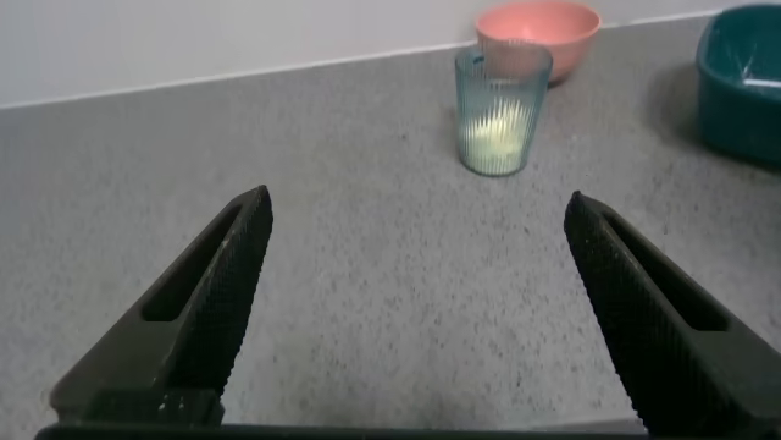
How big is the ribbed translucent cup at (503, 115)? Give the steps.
True span ≈ 12.8 cm
Opposite edges: (503, 43), (503, 175)
Span in the image = 175 - 43 = 132 px
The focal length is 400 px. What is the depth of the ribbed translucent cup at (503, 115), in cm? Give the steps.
Distance = focal length * true span / span in the image = 400 * 12.8 / 132 = 38.8 cm
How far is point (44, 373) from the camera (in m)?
0.300
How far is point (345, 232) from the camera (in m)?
0.370
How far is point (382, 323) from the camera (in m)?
0.299
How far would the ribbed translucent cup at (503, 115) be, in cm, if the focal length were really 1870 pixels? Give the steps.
Distance = focal length * true span / span in the image = 1870 * 12.8 / 132 = 181.3 cm
